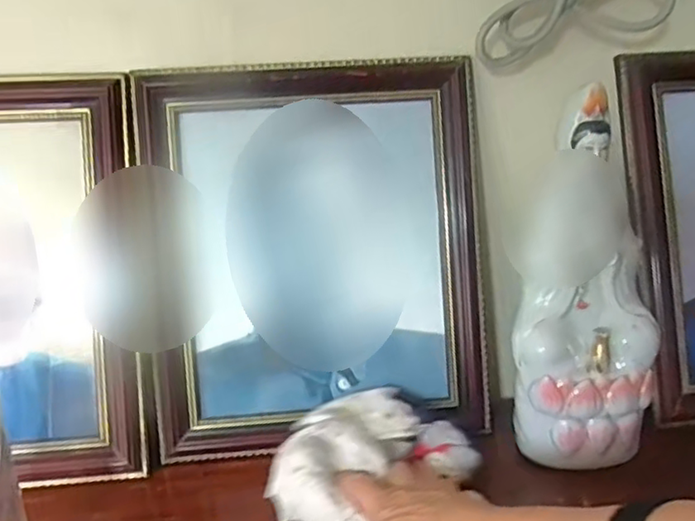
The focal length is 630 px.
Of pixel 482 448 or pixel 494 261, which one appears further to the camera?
pixel 494 261

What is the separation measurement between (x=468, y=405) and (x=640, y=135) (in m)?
0.320

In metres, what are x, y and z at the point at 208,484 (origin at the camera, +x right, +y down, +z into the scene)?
(-0.137, 0.220, 0.624)

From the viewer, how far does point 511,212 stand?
2.201 ft

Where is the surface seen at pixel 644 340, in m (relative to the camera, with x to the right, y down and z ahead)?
(0.259, 0.070, 0.553)

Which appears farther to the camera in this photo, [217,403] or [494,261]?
[494,261]

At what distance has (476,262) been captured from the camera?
616 mm

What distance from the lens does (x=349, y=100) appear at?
0.597m

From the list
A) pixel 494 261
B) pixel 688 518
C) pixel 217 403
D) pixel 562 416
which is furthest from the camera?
pixel 494 261

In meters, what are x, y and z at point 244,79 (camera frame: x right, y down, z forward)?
(-0.097, -0.171, 0.599)

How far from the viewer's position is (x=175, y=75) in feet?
1.942

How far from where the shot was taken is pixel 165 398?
604mm

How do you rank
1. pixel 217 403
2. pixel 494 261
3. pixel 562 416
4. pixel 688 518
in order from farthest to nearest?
pixel 494 261 > pixel 217 403 > pixel 562 416 > pixel 688 518

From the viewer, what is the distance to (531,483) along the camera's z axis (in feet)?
1.950

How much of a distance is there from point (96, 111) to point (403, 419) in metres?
0.398

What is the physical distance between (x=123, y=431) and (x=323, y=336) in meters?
0.205

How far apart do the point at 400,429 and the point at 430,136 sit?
27.8 cm

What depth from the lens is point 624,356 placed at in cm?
56.1

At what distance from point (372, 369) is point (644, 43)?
44.6 cm

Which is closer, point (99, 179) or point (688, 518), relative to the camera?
point (688, 518)

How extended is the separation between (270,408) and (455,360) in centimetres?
18.7

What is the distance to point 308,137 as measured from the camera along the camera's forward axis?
1.958 ft

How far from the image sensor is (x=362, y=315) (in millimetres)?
612
